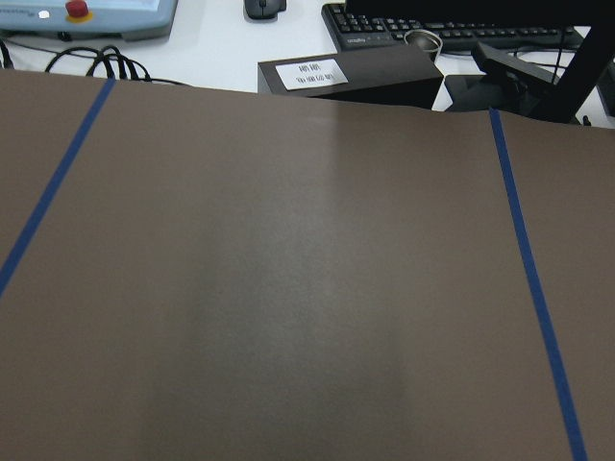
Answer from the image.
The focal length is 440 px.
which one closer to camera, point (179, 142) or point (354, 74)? point (179, 142)
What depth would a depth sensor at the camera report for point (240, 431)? 27.6 cm
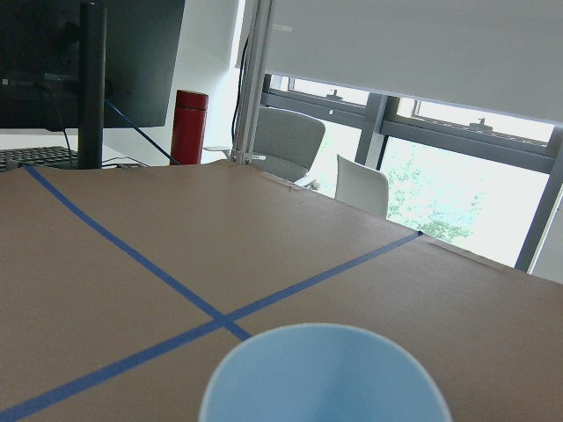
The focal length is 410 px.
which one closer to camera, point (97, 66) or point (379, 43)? point (97, 66)
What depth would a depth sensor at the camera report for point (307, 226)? 55.6 cm
